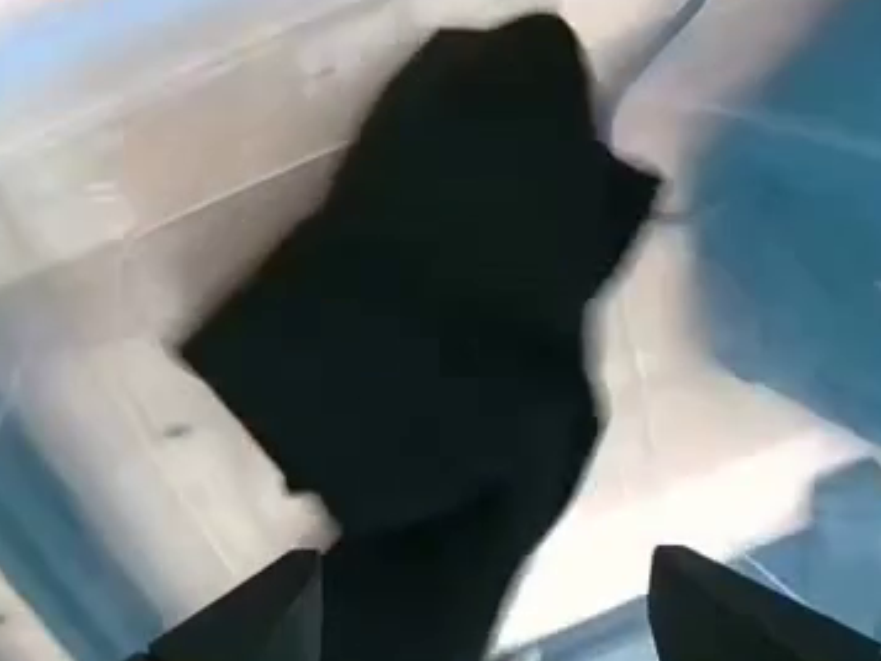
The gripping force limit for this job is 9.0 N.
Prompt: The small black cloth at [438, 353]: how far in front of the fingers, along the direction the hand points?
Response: 11.0 cm forward.

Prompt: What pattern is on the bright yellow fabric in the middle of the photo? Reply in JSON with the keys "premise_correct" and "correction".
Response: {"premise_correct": false, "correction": "The fabric in the middle is black or very dark, not bright yellow, and no pattern is visible on it."}

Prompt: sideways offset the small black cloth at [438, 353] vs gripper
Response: About 0.2 cm to the left.

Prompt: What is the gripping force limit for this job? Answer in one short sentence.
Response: The gripping force limit is 9.0 N.

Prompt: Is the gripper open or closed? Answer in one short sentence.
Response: The gripper is open, with its two fingers apart.

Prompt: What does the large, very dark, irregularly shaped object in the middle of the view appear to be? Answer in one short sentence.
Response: It appears to be a crumpled piece of dark fabric.

